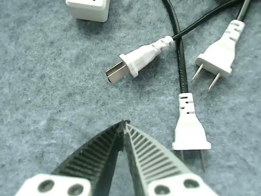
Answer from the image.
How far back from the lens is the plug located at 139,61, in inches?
4.9
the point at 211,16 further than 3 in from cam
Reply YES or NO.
YES
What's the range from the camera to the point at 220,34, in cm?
13.6
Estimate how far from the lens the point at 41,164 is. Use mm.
145
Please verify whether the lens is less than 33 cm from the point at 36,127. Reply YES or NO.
YES
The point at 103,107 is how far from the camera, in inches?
5.7
